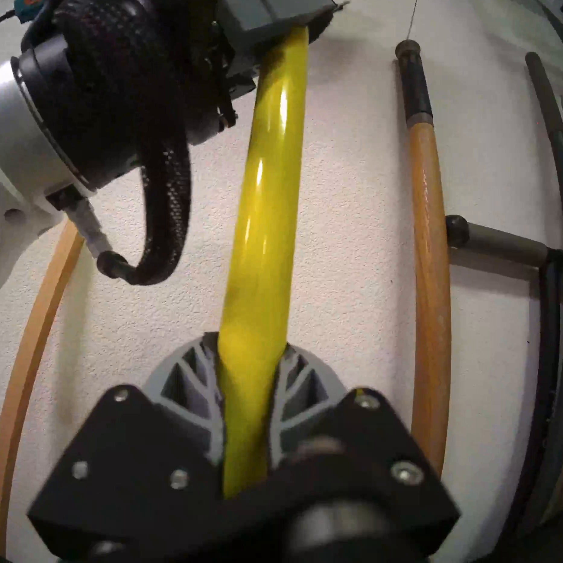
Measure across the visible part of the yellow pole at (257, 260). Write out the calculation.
True size ≈ 2.3 cm
Opposite edges: (231, 257), (292, 266)
Size in the image = sqrt((292 - 231)^2 + (266 - 257)^2) = 62 px
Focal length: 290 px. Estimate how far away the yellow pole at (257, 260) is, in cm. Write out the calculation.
Distance = focal length * true size / size in the image = 290 * 2.3 / 62 = 10.8 cm
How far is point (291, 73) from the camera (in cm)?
12.4
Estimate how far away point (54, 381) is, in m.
0.316
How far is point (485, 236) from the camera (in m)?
0.319
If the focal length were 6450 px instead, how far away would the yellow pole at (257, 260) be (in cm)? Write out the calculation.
Distance = focal length * true size / size in the image = 6450 * 2.3 / 62 = 239.3 cm
